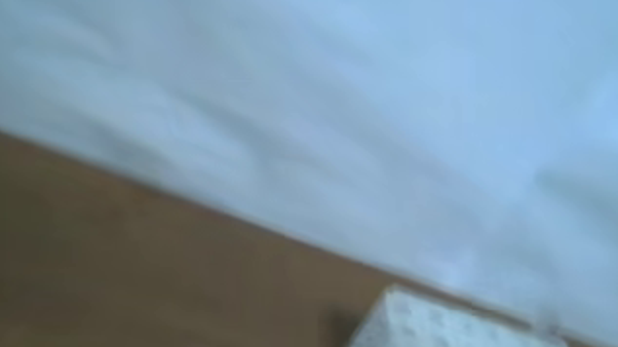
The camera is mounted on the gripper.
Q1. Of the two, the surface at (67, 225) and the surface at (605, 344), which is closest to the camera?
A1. The surface at (67, 225)

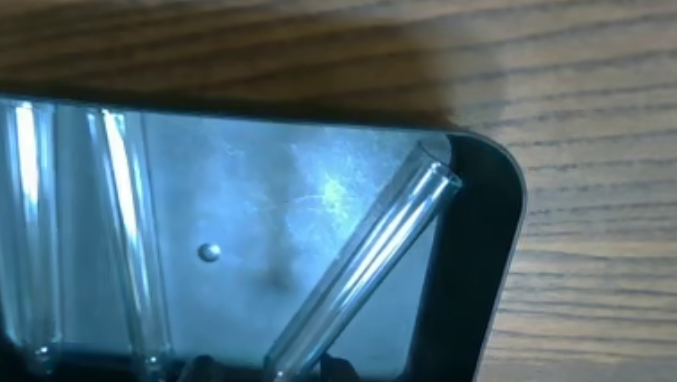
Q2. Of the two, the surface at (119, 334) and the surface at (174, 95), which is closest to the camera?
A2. The surface at (174, 95)

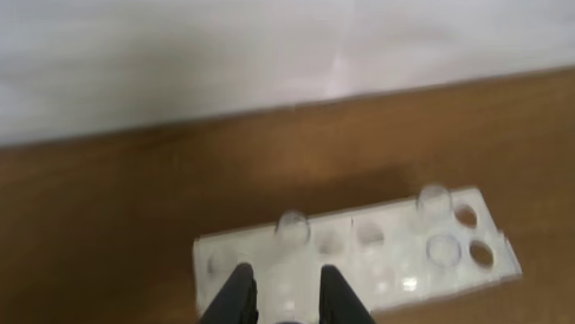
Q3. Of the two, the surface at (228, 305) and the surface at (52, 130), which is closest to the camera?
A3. The surface at (228, 305)

